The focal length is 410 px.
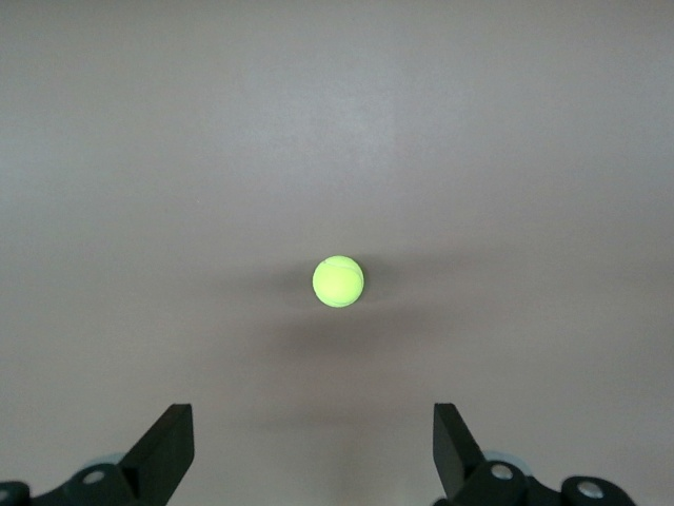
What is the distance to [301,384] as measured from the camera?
593mm

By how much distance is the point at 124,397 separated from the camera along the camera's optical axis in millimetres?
603

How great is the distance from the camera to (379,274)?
0.56 m

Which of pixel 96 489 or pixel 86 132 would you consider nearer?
pixel 96 489

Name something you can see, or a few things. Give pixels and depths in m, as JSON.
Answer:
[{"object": "tennis ball", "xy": [338, 281], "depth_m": 0.480}]

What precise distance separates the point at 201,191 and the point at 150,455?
47.2 cm

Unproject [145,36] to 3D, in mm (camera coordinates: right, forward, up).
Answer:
(-246, 512, 280)

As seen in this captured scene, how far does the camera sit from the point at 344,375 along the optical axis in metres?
0.59

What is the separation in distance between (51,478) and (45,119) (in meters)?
0.54

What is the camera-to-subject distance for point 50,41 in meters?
0.52

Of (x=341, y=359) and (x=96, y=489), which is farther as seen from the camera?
(x=341, y=359)

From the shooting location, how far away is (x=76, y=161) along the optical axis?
543mm

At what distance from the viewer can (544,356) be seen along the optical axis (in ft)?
1.89

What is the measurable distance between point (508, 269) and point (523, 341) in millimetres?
107

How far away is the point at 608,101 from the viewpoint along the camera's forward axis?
0.51m

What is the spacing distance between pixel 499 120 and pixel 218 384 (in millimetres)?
531

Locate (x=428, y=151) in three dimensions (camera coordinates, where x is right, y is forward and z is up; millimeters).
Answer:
(114, 530, 138)

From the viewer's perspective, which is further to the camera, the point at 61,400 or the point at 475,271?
the point at 61,400
